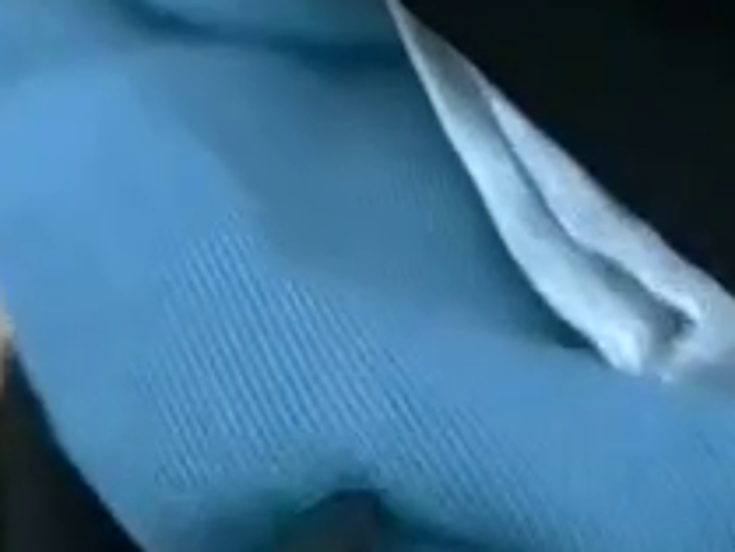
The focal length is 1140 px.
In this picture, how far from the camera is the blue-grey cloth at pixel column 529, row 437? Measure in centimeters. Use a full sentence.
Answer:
The blue-grey cloth at pixel column 529, row 437 has a depth from the camera of 10.9 cm.
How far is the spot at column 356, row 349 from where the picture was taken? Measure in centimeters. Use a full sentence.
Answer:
Looking through the camera, the spot at column 356, row 349 is about 11.8 cm away.
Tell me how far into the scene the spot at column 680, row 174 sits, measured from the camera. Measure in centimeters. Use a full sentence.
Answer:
The spot at column 680, row 174 is at a depth of 13.1 cm.
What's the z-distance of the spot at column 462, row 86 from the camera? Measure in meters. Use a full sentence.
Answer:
In camera coordinates, the spot at column 462, row 86 has a depth of 0.151 m.
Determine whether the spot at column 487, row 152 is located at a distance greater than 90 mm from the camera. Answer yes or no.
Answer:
Yes.
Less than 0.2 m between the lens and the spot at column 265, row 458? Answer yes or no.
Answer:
Yes.
